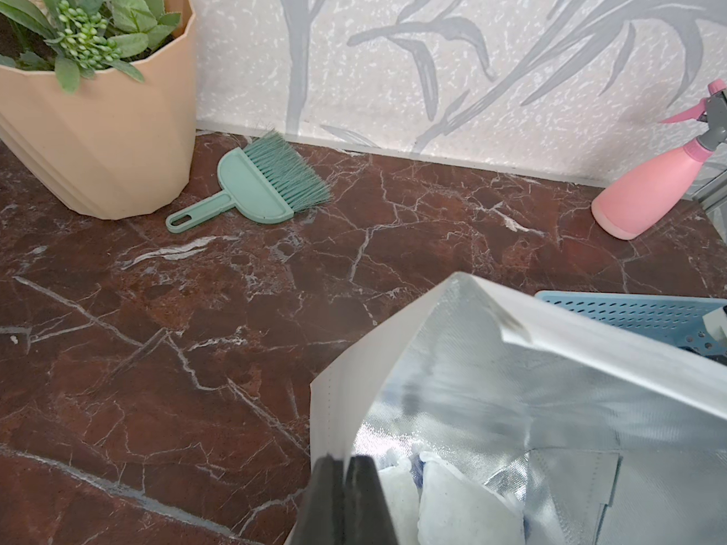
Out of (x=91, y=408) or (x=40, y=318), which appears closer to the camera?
(x=91, y=408)

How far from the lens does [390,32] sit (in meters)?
0.46

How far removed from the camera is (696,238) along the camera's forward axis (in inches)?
26.67

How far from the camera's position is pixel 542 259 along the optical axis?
0.55 m

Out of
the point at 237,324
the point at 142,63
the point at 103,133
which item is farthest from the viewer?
the point at 237,324

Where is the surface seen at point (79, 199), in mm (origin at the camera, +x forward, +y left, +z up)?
(354, 283, 68)

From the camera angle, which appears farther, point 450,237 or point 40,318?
point 450,237

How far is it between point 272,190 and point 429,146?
0.939 feet

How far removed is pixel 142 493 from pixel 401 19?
53.4 centimetres

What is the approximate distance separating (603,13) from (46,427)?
72.9 cm

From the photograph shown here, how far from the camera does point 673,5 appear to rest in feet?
1.57

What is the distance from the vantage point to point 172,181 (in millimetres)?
400

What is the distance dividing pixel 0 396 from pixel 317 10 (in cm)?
48.1

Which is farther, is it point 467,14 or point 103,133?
point 467,14

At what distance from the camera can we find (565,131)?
621mm

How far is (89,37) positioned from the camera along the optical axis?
0.24 metres

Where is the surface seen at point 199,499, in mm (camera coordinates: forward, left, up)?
(300, 135, -174)

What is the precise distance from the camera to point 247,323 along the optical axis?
38.3 centimetres

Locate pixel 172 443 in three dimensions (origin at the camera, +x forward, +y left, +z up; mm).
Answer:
(314, 165, -138)

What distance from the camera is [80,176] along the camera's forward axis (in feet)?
1.06

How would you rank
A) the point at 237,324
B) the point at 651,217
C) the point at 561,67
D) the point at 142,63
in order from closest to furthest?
the point at 142,63 → the point at 237,324 → the point at 561,67 → the point at 651,217

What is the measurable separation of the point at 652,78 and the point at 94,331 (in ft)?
2.55

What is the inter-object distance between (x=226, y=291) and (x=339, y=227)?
161mm
